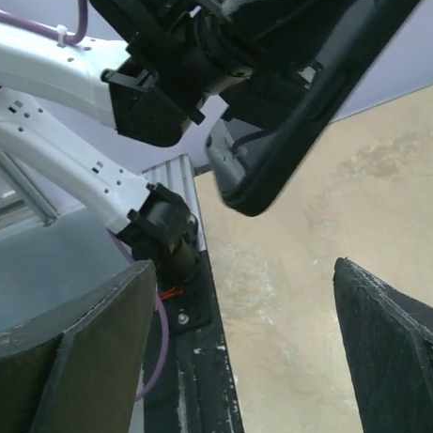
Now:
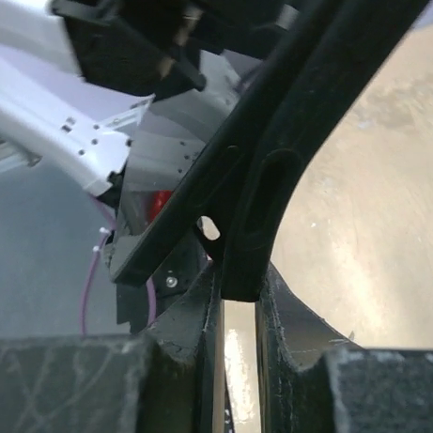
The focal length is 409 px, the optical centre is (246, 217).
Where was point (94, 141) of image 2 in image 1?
[118, 182]
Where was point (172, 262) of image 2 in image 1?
[183, 300]
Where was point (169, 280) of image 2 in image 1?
[181, 317]
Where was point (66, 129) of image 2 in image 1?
[95, 170]
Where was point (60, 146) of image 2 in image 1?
[88, 185]
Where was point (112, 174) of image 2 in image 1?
[131, 211]
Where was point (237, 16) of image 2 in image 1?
moved
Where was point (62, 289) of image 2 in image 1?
hidden
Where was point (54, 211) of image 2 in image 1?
[67, 264]
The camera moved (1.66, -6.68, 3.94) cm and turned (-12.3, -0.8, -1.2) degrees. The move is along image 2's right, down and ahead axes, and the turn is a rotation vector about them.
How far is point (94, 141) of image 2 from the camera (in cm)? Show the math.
Same point in image 1: (118, 182)
Lens distortion: small
Without the rotation = (118, 182) rotated by (12.3, 0.8, 1.2) degrees = (121, 88)
Parallax in y = 88 - 141 = -53 px
Pixels from centre = 88 - 217 = -129 px
Depth = (focal length * move down - pixels from centre * move ahead) / parallax = (409 * (-6.68) - (-129) * 3.94) / (-53) = (-2732.12 - (-508.26)) / (-53) = -2223.86 / (-53) = 42.0 cm
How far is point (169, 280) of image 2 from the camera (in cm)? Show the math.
Same point in image 1: (181, 317)
Lens distortion: small
Without the rotation = (181, 317) rotated by (12.3, 0.8, 1.2) degrees = (187, 226)
Parallax in y = 226 - 280 = -54 px
Pixels from centre = 226 - 217 = 9 px
Depth = (focal length * move down - pixels from centre * move ahead) / parallax = (409 * (-6.68) - 9 * 3.94) / (-54) = (-2732.12 - 35.46) / (-54) = -2767.58 / (-54) = 51.3 cm
